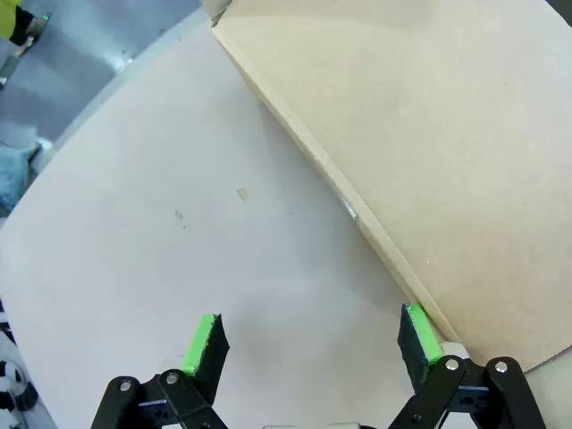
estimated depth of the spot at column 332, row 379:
22.7 cm
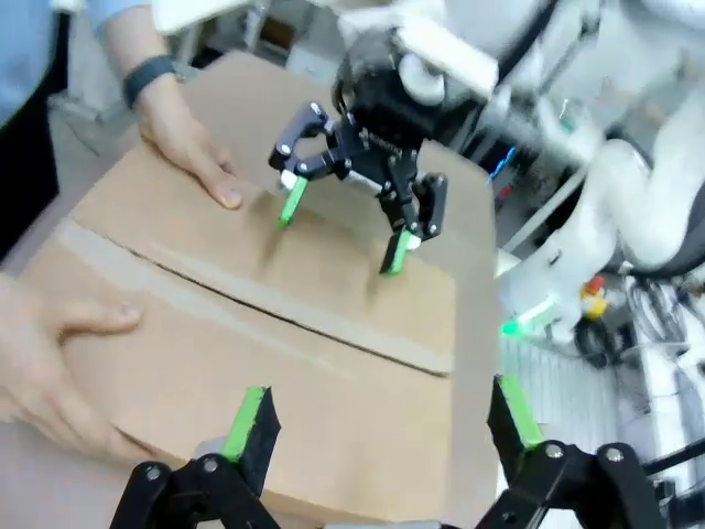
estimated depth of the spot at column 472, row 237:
63.0 cm
